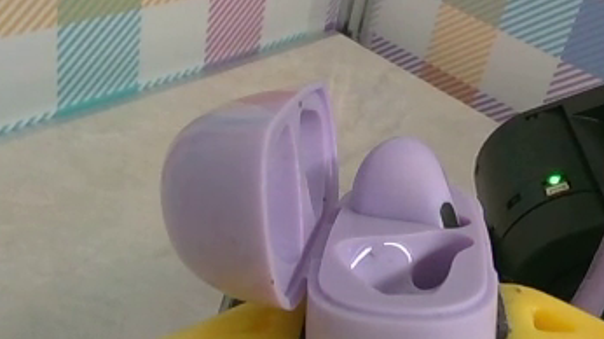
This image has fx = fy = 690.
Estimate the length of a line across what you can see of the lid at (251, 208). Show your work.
Actual span ≈ 2.2 cm
Edge pixels: (244, 98), (258, 301)
Span in pixels = √((258 - 244)² + (301 - 98)²) = 203 px
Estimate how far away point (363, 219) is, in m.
0.085
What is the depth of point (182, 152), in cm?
7.1
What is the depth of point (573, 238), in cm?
19.1
